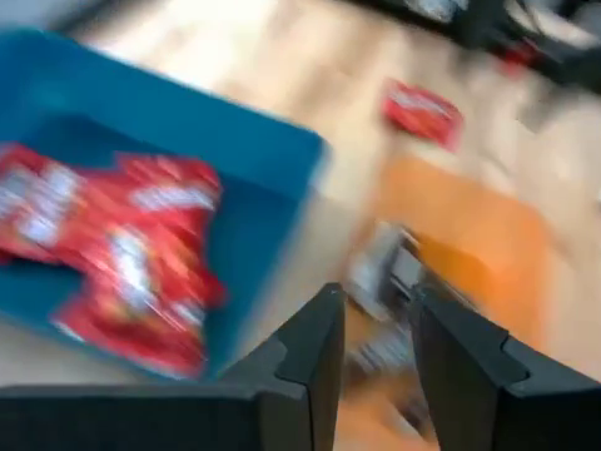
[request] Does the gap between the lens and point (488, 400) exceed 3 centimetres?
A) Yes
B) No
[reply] A
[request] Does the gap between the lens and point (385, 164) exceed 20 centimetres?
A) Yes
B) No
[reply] A
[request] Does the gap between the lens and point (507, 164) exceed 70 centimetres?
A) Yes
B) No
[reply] B
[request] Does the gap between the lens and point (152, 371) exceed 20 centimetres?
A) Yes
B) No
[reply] A
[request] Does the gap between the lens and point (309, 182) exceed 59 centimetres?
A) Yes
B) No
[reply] B
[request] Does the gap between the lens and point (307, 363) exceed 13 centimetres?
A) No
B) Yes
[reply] A
